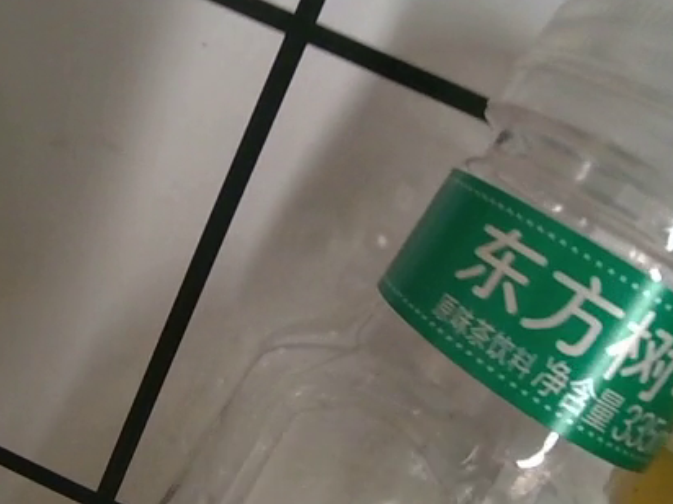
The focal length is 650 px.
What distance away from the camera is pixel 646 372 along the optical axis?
0.231ft

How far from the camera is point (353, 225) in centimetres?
11.4

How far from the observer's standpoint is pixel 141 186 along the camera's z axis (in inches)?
4.49

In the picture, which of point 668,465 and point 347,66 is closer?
point 668,465

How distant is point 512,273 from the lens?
0.069m

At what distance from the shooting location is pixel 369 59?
0.108 meters

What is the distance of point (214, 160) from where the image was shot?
4.43 inches

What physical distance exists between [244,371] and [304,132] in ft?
0.149

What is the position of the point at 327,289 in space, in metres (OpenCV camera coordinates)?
(-0.002, 0.007, 0.117)

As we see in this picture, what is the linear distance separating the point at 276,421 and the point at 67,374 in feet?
0.136

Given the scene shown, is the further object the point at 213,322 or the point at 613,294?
the point at 213,322

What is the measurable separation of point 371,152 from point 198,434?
2.47 inches

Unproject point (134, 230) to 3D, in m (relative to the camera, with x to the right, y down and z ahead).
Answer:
(-0.037, -0.004, 0.116)

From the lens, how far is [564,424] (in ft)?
0.233

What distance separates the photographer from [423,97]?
0.358 ft

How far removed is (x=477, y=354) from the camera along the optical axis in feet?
0.234

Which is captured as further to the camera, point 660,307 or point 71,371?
point 71,371

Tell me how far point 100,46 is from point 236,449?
0.257 ft

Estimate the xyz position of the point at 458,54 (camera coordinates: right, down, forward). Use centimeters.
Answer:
(2.0, -3.3, 10.7)

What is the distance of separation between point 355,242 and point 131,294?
0.140ft
